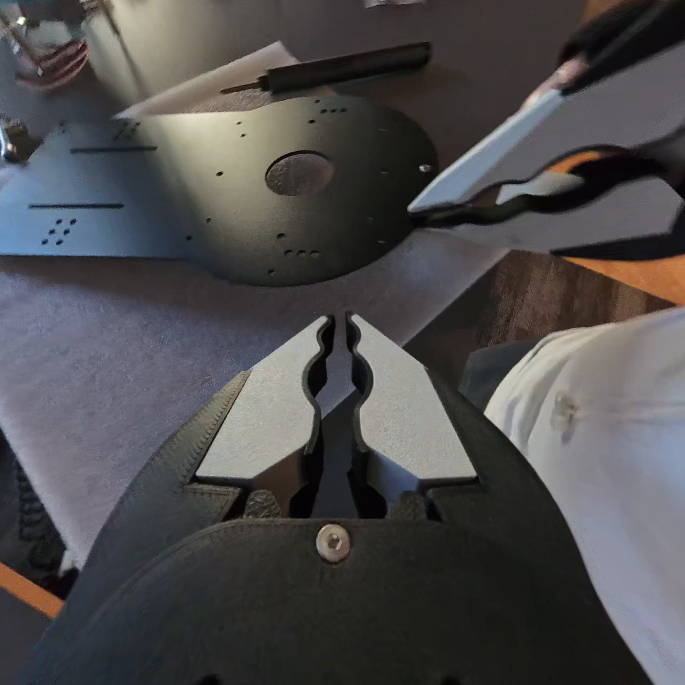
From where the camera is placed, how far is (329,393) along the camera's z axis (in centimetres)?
16.5

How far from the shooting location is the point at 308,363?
99 millimetres

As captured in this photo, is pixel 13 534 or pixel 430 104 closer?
pixel 430 104

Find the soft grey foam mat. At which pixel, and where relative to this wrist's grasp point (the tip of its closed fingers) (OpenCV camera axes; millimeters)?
[111, 352], offset (-131, 20, 11)

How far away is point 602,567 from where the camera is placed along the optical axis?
0.18 m

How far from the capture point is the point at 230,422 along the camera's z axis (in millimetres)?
78

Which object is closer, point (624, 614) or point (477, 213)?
point (477, 213)

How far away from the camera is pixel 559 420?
9.20 inches

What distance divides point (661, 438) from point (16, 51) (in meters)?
0.56

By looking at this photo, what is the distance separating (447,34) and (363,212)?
0.960 ft

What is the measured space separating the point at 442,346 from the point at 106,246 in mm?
205

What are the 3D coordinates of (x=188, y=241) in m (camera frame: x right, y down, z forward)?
(-0.083, -0.054, 0.154)

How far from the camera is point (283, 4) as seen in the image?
0.29 meters

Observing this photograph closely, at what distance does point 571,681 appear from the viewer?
3.7cm

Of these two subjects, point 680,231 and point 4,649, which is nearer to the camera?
point 680,231

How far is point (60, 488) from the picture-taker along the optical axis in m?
0.14

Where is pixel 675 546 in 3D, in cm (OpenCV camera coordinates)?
(17.5, 10.8, 15.1)

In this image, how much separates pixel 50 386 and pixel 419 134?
0.831ft
